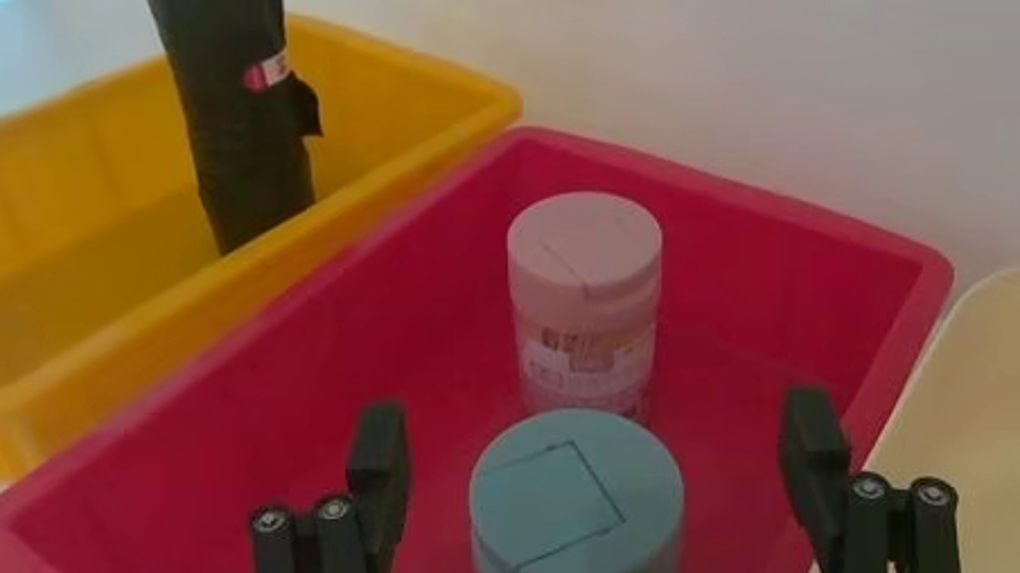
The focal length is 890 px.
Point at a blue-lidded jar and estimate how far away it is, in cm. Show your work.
Pixel: (576, 513)
Endpoints: (469, 517), (683, 498)
Span in pixels = sqrt((683 - 469)^2 + (517 - 498)^2) = 215 px
Physical span ≈ 4.7 cm
Distance = focal length * physical span / span in pixels = 890 * 4.7 / 215 = 19.5 cm
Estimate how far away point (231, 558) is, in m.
0.270
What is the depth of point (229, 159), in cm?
35.7
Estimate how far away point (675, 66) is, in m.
0.403
